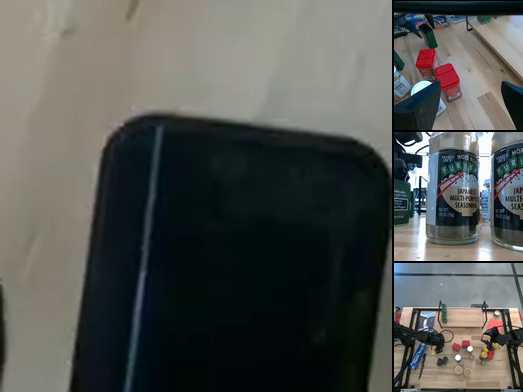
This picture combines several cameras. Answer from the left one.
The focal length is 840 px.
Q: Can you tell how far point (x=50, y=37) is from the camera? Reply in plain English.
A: Close to 16.7 centimetres.
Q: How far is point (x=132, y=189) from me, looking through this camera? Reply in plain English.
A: Depth: 8.5 centimetres.
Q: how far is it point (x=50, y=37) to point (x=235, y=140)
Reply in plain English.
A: 9.3 centimetres or so.
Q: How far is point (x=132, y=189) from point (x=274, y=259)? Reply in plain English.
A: ~1.6 centimetres
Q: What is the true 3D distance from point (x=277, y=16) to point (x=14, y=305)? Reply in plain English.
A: They're about 7.8 centimetres apart.
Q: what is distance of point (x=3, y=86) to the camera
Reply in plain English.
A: Point (x=3, y=86) sits about 16.7 centimetres away.
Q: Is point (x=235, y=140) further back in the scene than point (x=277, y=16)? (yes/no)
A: no
